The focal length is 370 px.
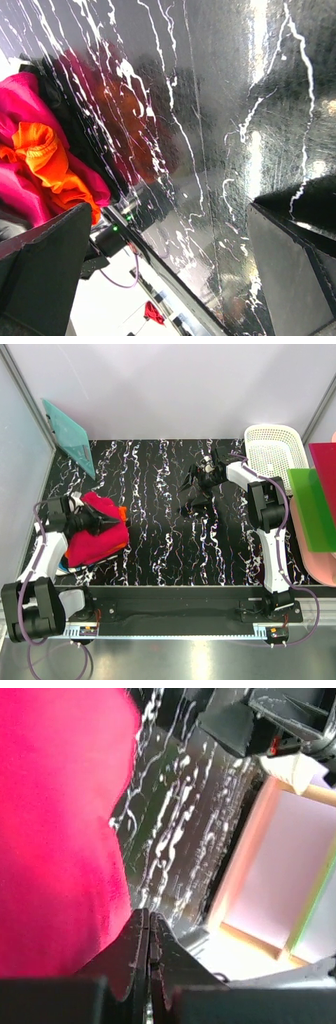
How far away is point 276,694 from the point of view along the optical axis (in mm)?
344

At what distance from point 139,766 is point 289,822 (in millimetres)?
582

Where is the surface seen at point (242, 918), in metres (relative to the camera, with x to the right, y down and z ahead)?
(0.179, 0.151, 0.890)

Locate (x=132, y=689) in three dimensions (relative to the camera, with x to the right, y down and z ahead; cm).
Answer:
(-2.9, -13.4, 30.0)

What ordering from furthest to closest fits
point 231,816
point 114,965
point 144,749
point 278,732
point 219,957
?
1. point 219,957
2. point 231,816
3. point 278,732
4. point 144,749
5. point 114,965

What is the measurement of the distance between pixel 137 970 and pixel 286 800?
2.738ft

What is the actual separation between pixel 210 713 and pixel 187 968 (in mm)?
390

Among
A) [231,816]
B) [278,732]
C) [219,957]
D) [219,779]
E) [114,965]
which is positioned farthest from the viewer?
[219,957]

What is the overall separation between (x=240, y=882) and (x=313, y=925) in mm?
187

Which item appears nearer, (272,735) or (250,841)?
(272,735)

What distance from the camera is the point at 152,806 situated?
0.407m

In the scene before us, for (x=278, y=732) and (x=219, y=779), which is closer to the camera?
(x=278, y=732)

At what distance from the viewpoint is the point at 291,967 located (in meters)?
0.827

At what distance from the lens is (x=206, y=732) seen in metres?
0.428

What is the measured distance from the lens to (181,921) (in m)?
0.694

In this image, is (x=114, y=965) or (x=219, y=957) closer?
(x=114, y=965)

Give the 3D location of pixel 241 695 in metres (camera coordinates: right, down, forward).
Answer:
(0.100, -0.220, 0.513)

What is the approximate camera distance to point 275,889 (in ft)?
2.821

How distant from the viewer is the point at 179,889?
60.4 cm

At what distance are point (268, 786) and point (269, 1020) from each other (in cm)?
82.4

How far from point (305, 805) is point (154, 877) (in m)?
0.494

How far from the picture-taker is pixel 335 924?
805mm

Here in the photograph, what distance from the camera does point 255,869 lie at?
0.884 metres
